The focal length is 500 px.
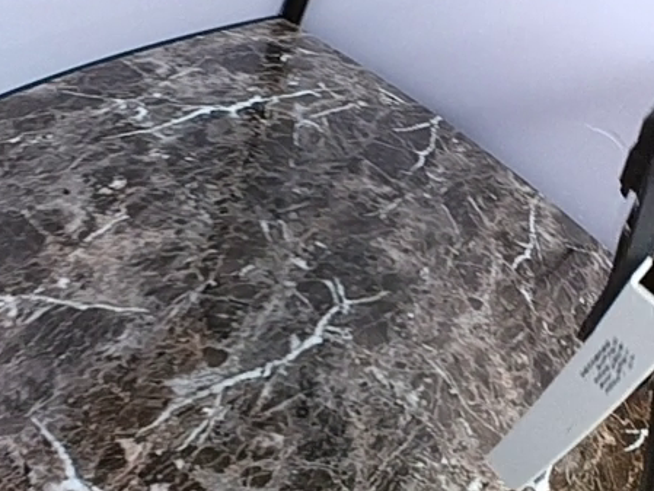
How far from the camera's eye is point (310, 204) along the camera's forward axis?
453 mm

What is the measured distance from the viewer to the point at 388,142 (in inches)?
22.79

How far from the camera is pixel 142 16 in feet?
1.742

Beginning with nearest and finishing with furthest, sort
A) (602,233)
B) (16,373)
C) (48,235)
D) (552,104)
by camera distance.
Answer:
(16,373)
(48,235)
(552,104)
(602,233)

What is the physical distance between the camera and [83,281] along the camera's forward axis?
1.032 feet

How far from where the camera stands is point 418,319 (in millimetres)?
407

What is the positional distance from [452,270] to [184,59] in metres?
0.387

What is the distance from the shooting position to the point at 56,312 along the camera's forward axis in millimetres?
291

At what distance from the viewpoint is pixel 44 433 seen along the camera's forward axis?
239 mm

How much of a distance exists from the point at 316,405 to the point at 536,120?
0.557 meters

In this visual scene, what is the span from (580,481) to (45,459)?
39.9 cm

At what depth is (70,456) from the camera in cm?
23.7

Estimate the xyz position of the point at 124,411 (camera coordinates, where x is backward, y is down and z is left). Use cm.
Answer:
(-26.9, 9.8, 12.0)

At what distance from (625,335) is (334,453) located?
202mm

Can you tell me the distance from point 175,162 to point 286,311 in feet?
0.563

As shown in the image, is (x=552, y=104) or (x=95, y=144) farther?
(x=552, y=104)

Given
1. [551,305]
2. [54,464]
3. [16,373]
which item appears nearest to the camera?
[54,464]

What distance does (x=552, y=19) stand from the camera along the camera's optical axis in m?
0.600

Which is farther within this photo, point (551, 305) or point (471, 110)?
point (471, 110)

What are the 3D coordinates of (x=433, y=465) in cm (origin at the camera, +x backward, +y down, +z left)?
(-32.0, 15.2, -7.6)

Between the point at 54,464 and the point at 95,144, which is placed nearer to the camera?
the point at 54,464

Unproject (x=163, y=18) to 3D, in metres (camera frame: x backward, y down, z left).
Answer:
(-0.565, -0.289, 0.202)

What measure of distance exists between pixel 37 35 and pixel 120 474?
42.7 cm
